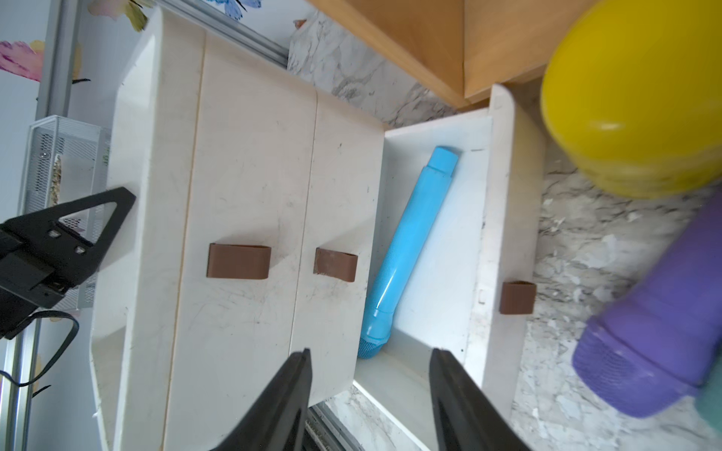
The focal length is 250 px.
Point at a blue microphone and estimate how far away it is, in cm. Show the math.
Pixel: (406, 250)
Opposite edges: (361, 358), (446, 147)
Apparent size = √((446 − 361)² + (358 − 147)²) = 227 px
Actual size ≈ 23.6 cm
Depth = focal length × actual size ÷ apparent size = 250 × 23.6 ÷ 227 = 26.0 cm
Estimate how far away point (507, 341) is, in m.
0.190
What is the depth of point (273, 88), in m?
0.178
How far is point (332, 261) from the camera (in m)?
0.209
